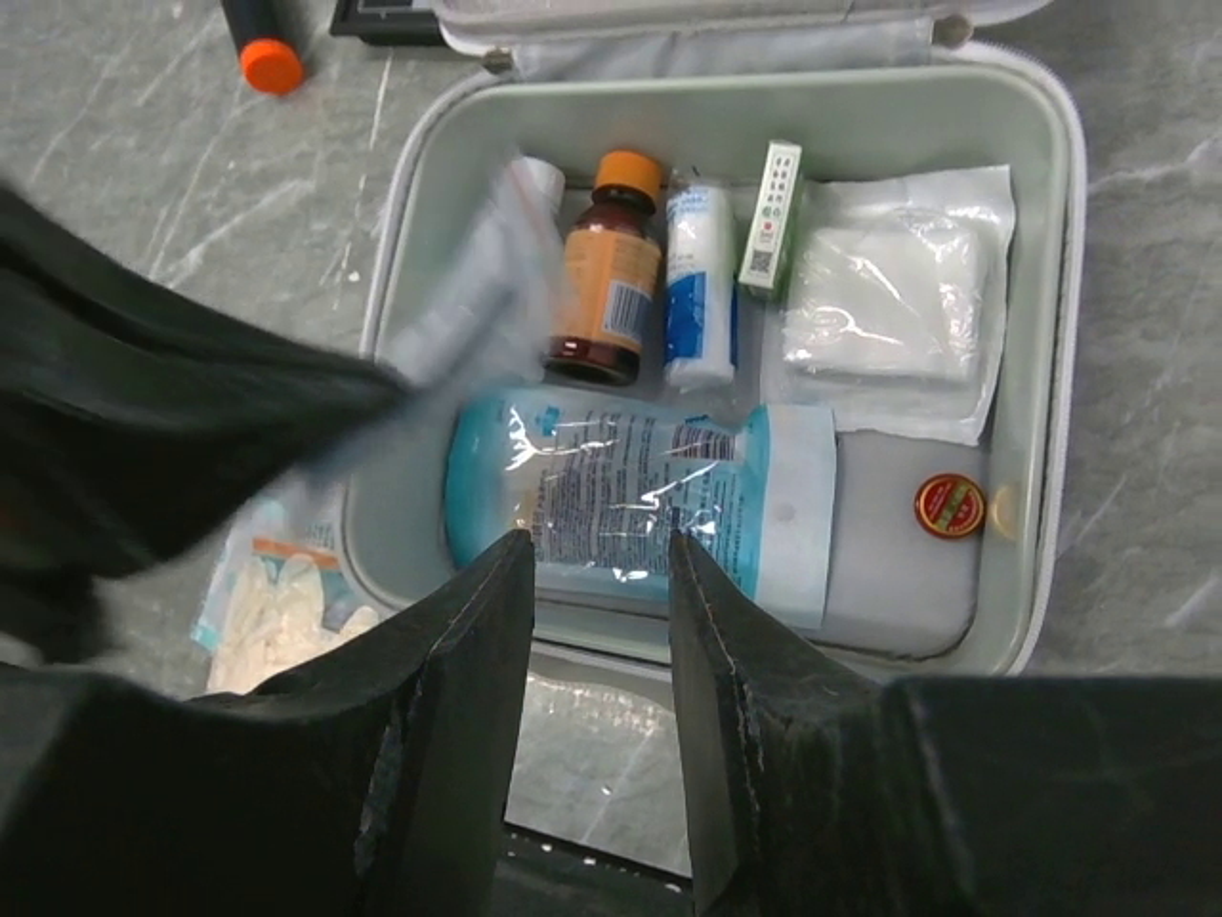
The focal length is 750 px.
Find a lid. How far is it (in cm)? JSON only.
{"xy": [631, 170], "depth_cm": 33.0}
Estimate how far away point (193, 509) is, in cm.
18.4
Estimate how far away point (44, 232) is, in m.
0.139
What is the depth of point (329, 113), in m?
0.441
